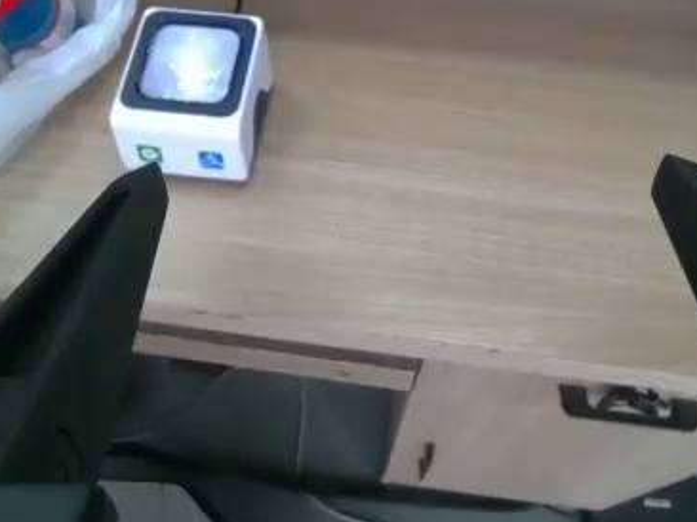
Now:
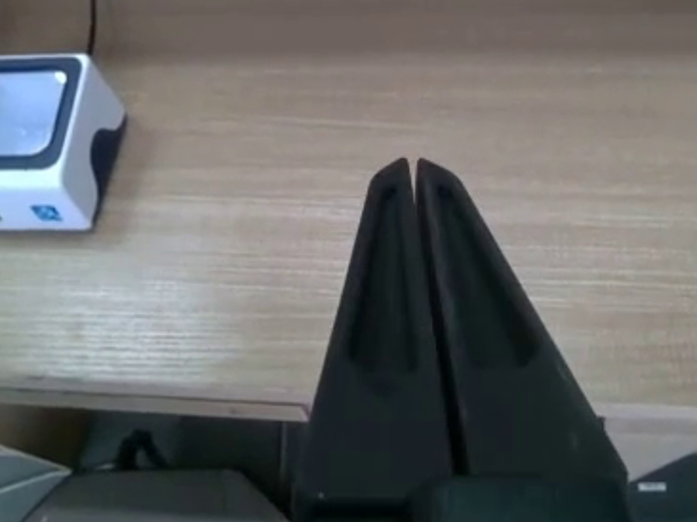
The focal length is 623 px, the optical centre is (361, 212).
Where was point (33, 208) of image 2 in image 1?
[200, 154]
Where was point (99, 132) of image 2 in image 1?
[260, 92]
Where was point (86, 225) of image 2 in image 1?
[243, 177]
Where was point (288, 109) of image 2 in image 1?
[426, 94]
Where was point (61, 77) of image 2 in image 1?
[236, 35]
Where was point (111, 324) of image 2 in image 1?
[269, 271]
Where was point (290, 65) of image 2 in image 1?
[425, 55]
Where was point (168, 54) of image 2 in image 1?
[307, 31]
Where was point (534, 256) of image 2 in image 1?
[660, 249]
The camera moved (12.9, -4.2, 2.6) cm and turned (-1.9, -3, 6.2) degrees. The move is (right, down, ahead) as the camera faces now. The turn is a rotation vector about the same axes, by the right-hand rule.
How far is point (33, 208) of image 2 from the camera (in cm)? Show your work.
In image 1: (200, 154)
Lens distortion: small
Corrected for the turn = (200, 154) rotated by (1.9, 3, -6.2) degrees = (228, 150)
Disparity in x = 228 - 33 = 195 px
Pixels from centre = 228 - 361 = -133 px
Depth = (focal length * move right - pixels from centre * move ahead) / disparity = (623 * 12.9 - (-133) * 2.6) / 195 = (8036.7 - (-345.8)) / 195 = 8382.5 / 195 = 43.0 cm
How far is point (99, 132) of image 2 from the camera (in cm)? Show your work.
In image 1: (260, 92)
Lens distortion: small
Corrected for the turn = (260, 92) rotated by (1.9, 3, -6.2) degrees = (279, 81)
Disparity in x = 279 - 99 = 180 px
Pixels from centre = 279 - 361 = -82 px
Depth = (focal length * move right - pixels from centre * move ahead) / disparity = (623 * 12.9 - (-82) * 2.6) / 180 = (8036.7 - (-213.2)) / 180 = 8249.9 / 180 = 45.8 cm
